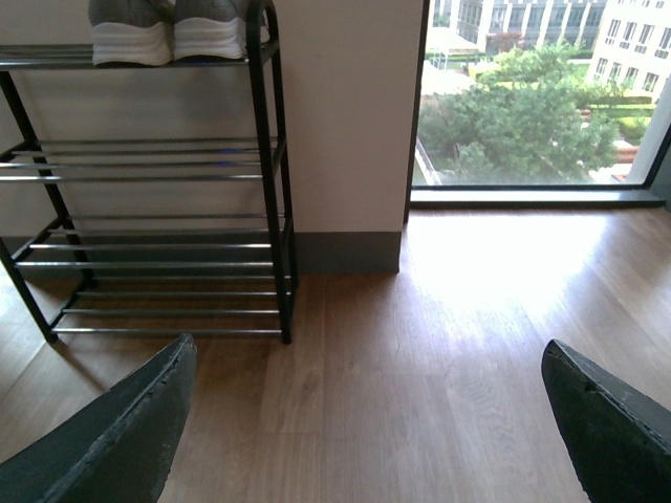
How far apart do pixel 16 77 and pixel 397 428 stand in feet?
2.834

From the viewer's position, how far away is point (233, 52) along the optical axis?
1.705 ft

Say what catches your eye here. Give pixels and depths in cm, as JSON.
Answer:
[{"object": "shoe rack", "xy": [267, 169], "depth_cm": 60.1}]

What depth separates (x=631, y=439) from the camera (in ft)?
0.236

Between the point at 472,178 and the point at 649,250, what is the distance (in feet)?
1.667

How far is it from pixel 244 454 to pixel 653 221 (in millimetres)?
1282

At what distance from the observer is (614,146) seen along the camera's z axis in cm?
125.3

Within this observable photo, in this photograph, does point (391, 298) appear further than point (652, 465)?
Yes

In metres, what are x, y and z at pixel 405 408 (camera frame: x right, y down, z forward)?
(0.115, 0.250, 0.687)

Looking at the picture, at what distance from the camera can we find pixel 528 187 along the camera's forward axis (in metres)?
1.307

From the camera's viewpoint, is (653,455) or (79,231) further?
(79,231)

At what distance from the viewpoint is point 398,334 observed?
828mm

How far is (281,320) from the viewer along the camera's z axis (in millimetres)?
775

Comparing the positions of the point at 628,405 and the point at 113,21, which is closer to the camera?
the point at 628,405

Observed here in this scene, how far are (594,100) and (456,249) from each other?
0.624 metres

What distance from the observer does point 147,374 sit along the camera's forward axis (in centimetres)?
8.1

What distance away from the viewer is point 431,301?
3.007ft

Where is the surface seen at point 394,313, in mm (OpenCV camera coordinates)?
(124, 121, 879)
